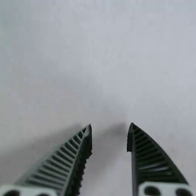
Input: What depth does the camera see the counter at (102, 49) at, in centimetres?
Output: 13.5cm
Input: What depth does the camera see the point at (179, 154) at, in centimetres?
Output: 13.3cm
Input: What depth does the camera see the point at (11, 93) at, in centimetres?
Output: 12.9cm
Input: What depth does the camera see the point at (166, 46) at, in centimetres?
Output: 13.8cm
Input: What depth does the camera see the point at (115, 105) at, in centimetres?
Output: 13.2cm
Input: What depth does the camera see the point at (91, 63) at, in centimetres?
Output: 13.4cm
